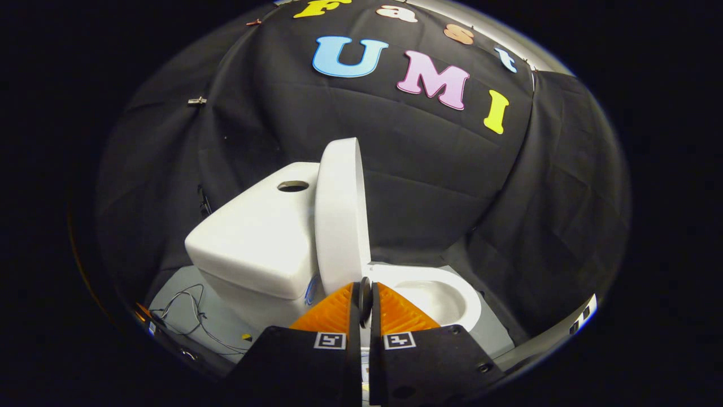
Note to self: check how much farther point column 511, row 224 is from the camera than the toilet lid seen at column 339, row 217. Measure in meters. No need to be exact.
0.75 m.
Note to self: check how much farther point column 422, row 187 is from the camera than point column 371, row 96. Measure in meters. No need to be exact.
0.25 m.
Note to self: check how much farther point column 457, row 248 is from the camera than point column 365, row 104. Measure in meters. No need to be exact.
0.58 m.
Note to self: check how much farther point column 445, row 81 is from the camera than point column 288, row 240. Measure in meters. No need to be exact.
0.44 m.
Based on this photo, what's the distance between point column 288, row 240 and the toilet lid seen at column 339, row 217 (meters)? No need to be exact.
0.05 m.
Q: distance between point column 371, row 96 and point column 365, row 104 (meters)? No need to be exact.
0.05 m.
